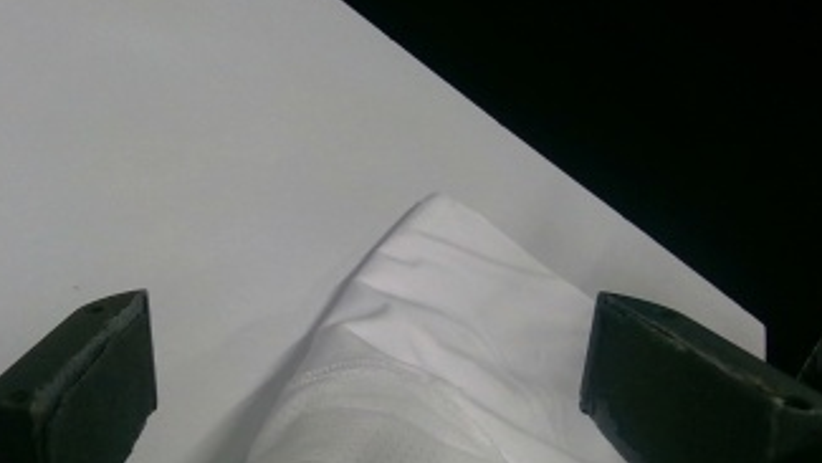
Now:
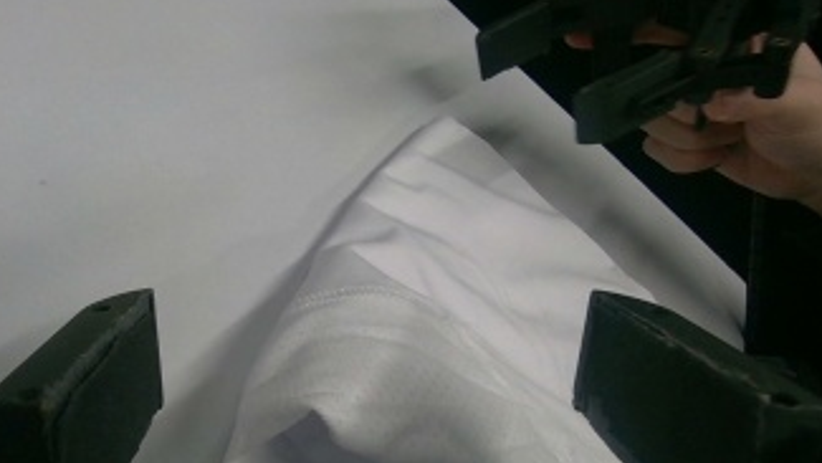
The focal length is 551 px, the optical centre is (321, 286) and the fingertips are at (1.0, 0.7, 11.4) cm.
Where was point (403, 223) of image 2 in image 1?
[397, 298]
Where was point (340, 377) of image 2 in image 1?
[325, 446]
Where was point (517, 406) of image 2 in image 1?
out of view
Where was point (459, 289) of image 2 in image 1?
[450, 356]
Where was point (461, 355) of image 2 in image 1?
[440, 419]
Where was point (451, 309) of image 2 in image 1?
[441, 376]
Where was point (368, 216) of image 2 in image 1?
[362, 294]
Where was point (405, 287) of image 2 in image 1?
[394, 358]
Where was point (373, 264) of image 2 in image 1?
[364, 339]
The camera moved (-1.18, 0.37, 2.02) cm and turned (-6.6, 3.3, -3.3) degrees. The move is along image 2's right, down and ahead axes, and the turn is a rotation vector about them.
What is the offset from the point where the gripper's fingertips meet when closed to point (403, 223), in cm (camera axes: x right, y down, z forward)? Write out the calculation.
In image 1: (397, 298)
Lens distortion: small
With the camera's turn undone = (397, 298) rotated by (6.6, -3.3, 3.3) degrees = (366, 238)
Disparity in x = 366 − 403 = -37 px
Pixels from centre = 366 − 321 = 45 px
Depth = (focal length × move right − pixels from centre × move ahead) ÷ disparity = (551 × (-1.18) − 45 × 2.02) ÷ (-37) = (-650.18 − 90.9) ÷ (-37) = -741.08 ÷ (-37) = 20.0 cm
Right of the camera = (x − centre x) × depth ÷ focal length = (403 − 321) × 20.0 ÷ 551 = 3.0 cm
Down from the camera = (y − centre y) × depth ÷ focal length = (223 − 286) × 20.0 ÷ 551 = -2.3 cm
Offset = (right, down, depth) − fingertips = (3.0, -2.3, 20.0) − (1.0, 0.7, 11.4) = (2.0, -3.0, 8.6) cm
Would closing now pinch that exact spot? no
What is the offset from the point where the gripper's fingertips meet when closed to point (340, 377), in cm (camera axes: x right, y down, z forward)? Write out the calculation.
In image 1: (325, 446)
Lens distortion: small
With the camera's turn undone = (325, 446) rotated by (6.6, -3.3, 3.3) degrees = (286, 378)
Disparity in x = 286 − 340 = -54 px
Pixels from centre = 286 − 321 = -35 px
Depth = (focal length × move right − pixels from centre × move ahead) ÷ disparity = (551 × (-1.18) − (-35) × 2.02) ÷ (-54) = (-650.18 − (-70.7)) ÷ (-54) = -579.48 ÷ (-54) = 10.7 cm
Right of the camera = (x − centre x) × depth ÷ focal length = (340 − 321) × 10.7 ÷ 551 = 0.4 cm
Down from the camera = (y − centre y) × depth ÷ focal length = (377 − 286) × 10.7 ÷ 551 = 1.8 cm
Offset = (right, down, depth) − fingertips = (0.4, 1.8, 10.7) − (1.0, 0.7, 11.4) = (-0.6, 1.1, -0.7) cm
Would closing now pinch that exact spot? yes
